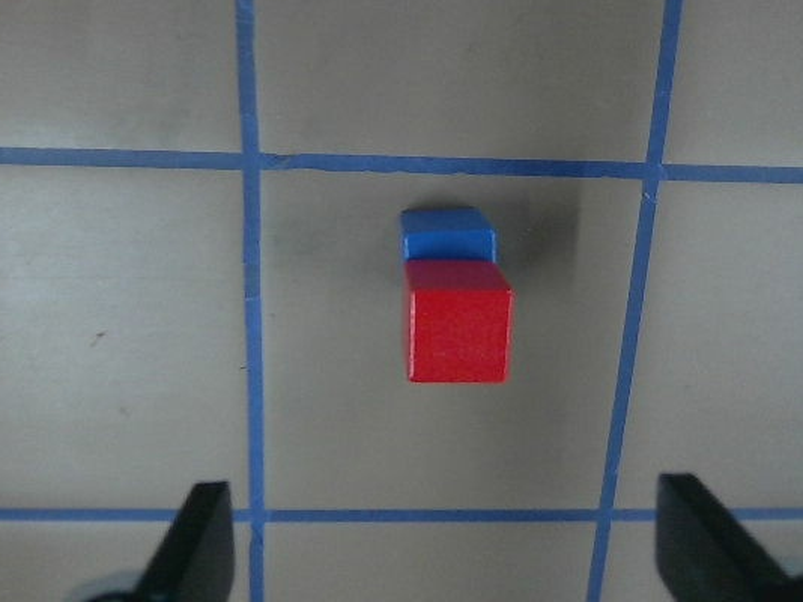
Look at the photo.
Query: How far is the red block at <456, 300> in front of your fingers, counting only the gripper's forward direction in cm? Leave out the unit.
Result: 17.1
Query: Check whether the blue block at <450, 234> sits less than 40 centimetres away from the jaw tips. Write 1 for yes and 0 for no.
Result: 1
Query: Determine the left-right offset of the red block at <456, 300> from the fingertips. Report lengths in cm.
Result: right: 2.0
Query: Vertically, in the gripper's view, how far is the red block at <456, 300> from the jaws' center line in cm?
Result: up: 1.1
